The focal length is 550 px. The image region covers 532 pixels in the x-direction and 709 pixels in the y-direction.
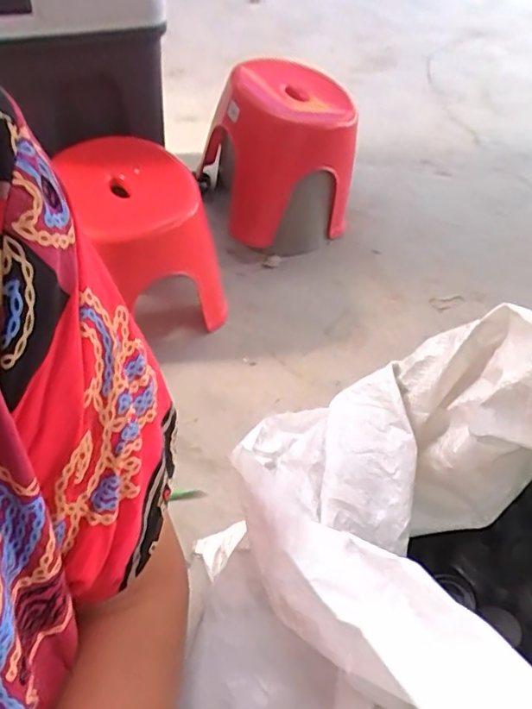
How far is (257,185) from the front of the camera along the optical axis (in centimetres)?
121.1

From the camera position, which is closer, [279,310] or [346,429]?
[346,429]

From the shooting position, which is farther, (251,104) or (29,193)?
(251,104)

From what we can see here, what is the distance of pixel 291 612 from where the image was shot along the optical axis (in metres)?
0.29

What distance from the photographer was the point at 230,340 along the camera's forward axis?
1.13 meters

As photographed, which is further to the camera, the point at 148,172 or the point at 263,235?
the point at 263,235

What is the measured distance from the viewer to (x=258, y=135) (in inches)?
45.25

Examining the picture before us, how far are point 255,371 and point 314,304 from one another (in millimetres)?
231

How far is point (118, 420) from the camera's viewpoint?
0.799 ft

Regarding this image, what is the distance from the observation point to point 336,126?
3.610 ft

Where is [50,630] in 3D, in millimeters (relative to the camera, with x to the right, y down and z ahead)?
(-97, 124, 248)

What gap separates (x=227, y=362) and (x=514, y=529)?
2.593ft

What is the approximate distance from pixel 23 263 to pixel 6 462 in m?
0.07

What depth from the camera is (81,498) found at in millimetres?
242

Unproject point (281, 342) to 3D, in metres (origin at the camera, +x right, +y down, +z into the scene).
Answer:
(0.031, -0.024, 1.128)

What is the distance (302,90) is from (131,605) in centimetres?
114.6

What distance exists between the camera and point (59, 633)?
0.25 metres

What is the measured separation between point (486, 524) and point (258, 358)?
0.76m

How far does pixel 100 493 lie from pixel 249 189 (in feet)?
3.50

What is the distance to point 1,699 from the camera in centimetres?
22.2

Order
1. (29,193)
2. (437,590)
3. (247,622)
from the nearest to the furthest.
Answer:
(29,193) → (437,590) → (247,622)

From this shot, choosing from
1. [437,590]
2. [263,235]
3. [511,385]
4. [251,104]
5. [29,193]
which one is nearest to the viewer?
[29,193]

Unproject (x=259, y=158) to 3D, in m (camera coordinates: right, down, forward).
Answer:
(-0.014, -0.418, 1.175)
